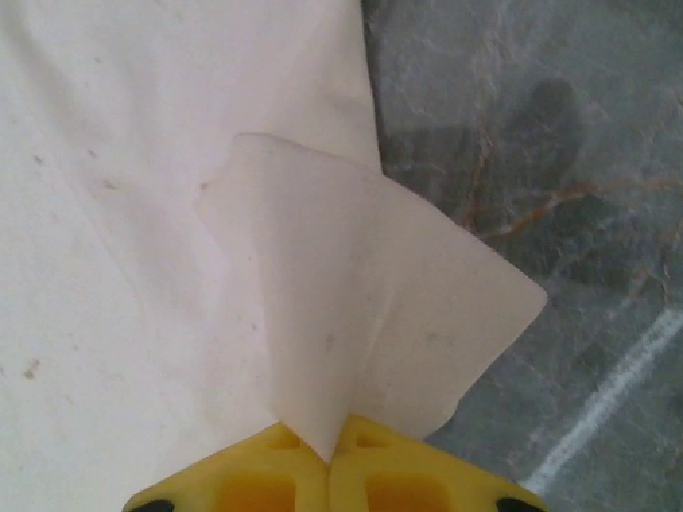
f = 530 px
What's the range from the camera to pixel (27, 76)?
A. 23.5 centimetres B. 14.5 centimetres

A

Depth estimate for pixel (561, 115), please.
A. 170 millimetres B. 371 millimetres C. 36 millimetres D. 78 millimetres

A

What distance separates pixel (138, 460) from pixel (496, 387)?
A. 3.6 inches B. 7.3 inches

B

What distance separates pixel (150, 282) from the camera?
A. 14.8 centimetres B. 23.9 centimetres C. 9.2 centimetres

B

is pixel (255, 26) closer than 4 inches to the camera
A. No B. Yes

A

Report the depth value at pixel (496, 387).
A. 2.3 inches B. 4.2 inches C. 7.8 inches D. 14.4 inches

C

